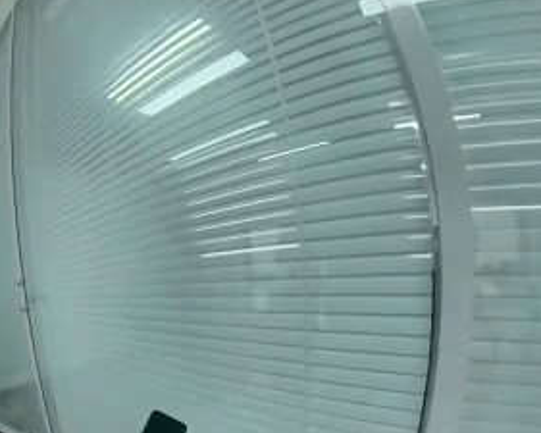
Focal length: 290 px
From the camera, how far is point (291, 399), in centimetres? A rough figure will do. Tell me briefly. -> The distance between the lens and point (291, 399) is 35 centimetres.
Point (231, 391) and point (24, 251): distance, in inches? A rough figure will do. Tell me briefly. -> Measured in 3D, the distance from point (231, 391) to point (24, 251) is 31 inches.
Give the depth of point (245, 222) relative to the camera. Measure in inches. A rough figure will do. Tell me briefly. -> The estimated depth of point (245, 222) from the camera is 16 inches.
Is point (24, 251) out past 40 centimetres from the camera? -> yes
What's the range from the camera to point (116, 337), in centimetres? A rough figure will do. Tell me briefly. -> Point (116, 337) sits 50 centimetres from the camera.
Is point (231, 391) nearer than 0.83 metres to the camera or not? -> yes
